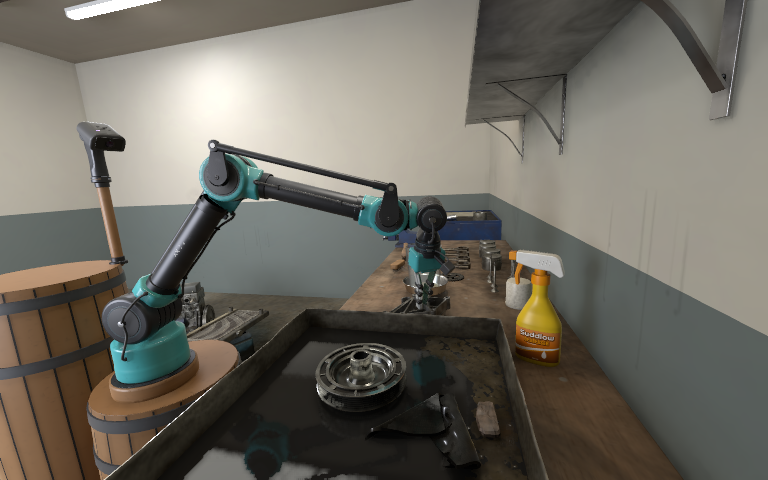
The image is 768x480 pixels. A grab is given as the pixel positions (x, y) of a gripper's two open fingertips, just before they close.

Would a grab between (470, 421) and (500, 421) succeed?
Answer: Yes

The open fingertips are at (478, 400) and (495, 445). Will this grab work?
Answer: Yes

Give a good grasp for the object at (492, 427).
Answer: [[467, 419], [503, 421]]

